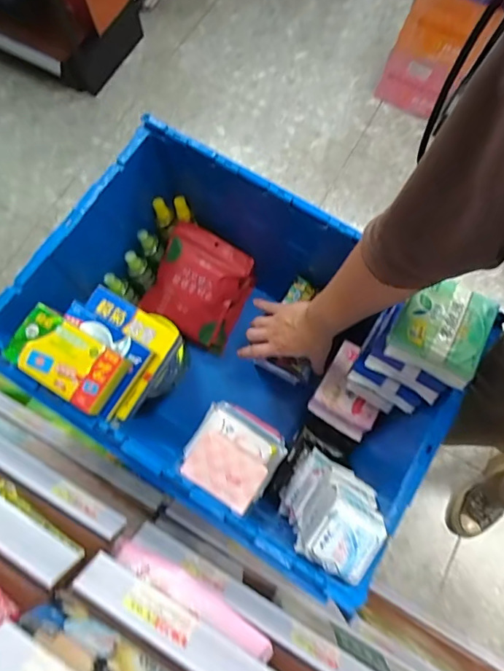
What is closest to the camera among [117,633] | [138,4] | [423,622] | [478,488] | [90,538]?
[117,633]

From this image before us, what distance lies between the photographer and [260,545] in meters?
0.527

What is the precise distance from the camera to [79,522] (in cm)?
54.6

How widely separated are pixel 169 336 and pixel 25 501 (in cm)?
26.3

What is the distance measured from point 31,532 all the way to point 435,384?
477 millimetres

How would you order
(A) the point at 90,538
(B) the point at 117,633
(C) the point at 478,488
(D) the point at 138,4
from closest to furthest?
(B) the point at 117,633, (A) the point at 90,538, (C) the point at 478,488, (D) the point at 138,4

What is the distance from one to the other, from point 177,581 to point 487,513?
107.4 centimetres

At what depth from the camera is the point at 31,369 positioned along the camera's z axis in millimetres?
544

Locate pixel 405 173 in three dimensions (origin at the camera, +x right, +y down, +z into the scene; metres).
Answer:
(0.572, -0.607, 1.648)

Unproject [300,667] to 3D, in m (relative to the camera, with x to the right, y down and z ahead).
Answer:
(0.057, 0.388, 0.554)

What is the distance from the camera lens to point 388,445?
2.473 ft

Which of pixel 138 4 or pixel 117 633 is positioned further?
pixel 138 4

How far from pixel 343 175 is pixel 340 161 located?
0.209 feet

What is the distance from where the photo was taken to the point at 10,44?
5.112 feet

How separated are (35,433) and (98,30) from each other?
1.555m

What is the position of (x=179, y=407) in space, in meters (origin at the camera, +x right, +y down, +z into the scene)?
(-0.147, 0.143, 0.911)

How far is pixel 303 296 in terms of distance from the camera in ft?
2.578

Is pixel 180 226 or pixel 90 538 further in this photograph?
pixel 180 226

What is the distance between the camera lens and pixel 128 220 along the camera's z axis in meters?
0.781

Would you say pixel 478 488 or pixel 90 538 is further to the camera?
pixel 478 488

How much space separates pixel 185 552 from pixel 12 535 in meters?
0.262

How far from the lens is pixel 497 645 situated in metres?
1.286

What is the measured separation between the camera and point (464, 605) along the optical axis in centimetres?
132.2
